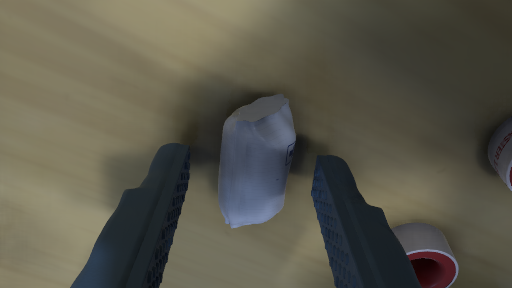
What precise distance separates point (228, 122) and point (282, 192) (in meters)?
0.03

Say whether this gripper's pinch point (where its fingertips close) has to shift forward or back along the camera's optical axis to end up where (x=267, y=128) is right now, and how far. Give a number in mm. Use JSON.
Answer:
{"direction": "back", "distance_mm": 21}

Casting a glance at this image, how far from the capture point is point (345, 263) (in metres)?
0.11

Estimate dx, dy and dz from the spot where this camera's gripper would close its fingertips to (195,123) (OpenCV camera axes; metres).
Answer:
(-0.022, -0.018, 0.002)

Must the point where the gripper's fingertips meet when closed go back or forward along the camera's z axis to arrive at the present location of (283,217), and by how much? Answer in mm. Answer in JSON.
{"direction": "forward", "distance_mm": 29}

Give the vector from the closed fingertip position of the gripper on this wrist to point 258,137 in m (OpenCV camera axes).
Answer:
(0.002, -0.012, -0.023)

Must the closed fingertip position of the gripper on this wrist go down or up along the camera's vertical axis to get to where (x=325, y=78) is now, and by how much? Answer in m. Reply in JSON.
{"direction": "up", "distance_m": 0.033}

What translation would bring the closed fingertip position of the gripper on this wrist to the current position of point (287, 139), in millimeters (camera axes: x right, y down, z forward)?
(12, -11, -18)

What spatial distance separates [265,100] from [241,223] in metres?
0.05

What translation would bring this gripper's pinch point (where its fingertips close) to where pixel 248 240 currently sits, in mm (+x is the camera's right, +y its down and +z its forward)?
(-2, 35, 38)

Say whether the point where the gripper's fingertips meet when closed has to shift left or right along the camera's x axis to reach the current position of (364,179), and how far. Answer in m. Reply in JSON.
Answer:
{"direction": "right", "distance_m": 0.047}

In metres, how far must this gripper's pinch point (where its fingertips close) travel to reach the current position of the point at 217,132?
0.02

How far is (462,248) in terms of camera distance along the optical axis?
20.8 cm

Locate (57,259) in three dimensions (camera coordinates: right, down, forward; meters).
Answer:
(-0.096, 0.056, 0.214)

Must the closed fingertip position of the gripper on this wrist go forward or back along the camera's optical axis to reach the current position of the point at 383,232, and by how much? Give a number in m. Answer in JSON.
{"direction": "back", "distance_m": 0.050}

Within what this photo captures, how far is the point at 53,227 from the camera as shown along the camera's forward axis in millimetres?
202

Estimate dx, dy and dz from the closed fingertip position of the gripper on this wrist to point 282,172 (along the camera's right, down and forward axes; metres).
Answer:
(0.011, 0.000, -0.012)

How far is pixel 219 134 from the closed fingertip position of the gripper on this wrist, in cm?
1.9

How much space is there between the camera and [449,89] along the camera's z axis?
16.2 cm

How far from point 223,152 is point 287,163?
2.3 centimetres
